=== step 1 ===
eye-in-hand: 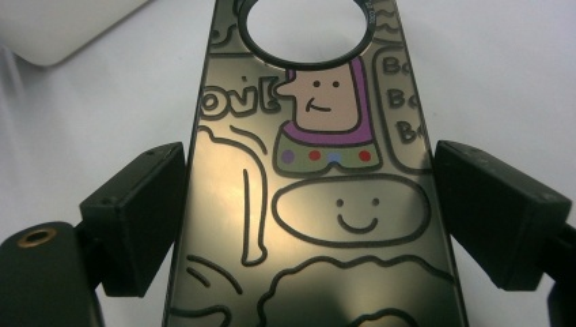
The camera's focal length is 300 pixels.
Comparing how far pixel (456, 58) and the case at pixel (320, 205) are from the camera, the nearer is the case at pixel (320, 205).
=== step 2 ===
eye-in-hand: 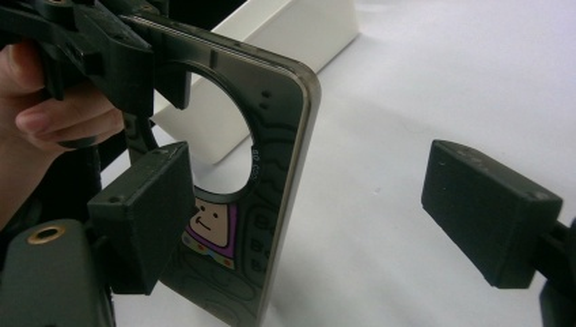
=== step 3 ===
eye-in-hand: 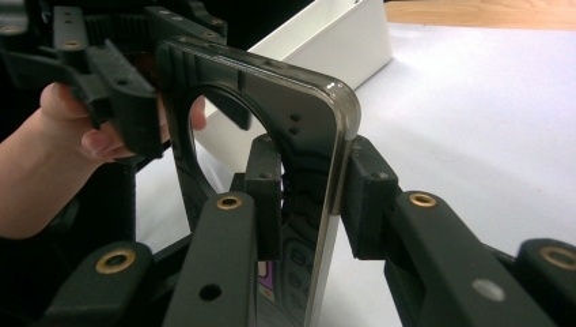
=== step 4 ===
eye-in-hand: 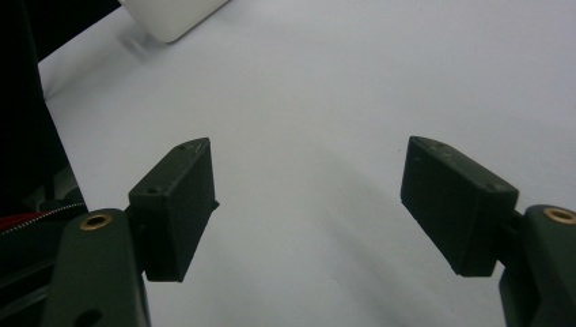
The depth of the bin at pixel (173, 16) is 338 mm.
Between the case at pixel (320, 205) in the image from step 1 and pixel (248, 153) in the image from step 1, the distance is 26 mm.
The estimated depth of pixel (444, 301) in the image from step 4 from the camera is 131 mm.
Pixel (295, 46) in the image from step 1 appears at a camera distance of 185 mm.
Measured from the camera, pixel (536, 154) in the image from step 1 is 123 mm away.
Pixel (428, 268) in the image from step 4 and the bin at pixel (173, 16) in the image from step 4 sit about 355 mm from each other.
